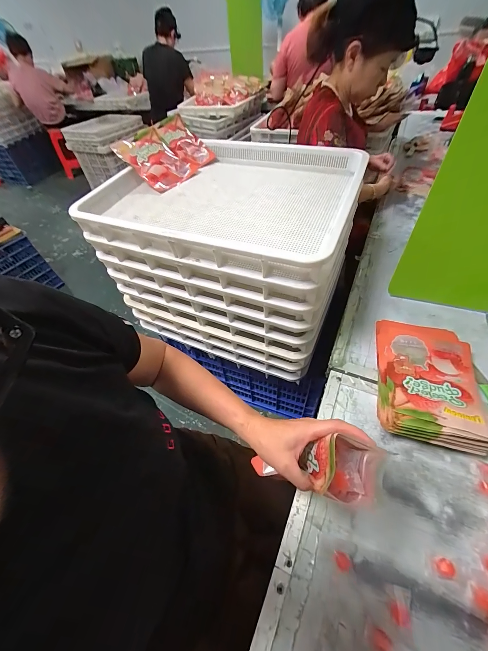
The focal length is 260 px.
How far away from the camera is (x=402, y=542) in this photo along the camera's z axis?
1.295ft

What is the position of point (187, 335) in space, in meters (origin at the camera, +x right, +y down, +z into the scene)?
(-0.184, 0.032, 0.851)

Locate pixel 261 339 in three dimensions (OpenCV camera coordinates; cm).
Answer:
(4.8, 3.9, 71.1)

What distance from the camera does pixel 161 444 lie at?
288 mm

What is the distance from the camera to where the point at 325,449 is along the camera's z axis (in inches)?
12.67

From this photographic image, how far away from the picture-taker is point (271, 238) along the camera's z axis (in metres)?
0.571

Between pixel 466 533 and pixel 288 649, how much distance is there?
0.991ft

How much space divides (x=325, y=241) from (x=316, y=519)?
472mm

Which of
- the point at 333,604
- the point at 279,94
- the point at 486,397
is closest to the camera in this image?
the point at 333,604

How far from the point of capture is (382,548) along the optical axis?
1.284ft

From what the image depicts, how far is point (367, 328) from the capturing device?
653 mm

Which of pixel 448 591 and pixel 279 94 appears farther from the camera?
pixel 279 94

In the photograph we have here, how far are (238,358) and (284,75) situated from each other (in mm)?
1770

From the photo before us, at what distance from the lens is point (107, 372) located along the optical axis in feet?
0.919

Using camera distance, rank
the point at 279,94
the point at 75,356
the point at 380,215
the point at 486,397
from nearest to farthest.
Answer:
the point at 75,356
the point at 486,397
the point at 380,215
the point at 279,94

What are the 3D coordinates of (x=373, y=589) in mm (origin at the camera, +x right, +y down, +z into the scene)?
(177, 362, 361)

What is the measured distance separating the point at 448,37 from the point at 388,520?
2.849 metres

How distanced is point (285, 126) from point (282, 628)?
58.92 inches

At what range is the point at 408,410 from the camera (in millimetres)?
456

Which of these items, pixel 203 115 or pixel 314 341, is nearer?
pixel 314 341

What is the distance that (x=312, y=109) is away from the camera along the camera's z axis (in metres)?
0.797

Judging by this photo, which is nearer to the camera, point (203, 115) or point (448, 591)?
point (448, 591)

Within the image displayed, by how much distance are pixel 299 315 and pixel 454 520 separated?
42.4cm
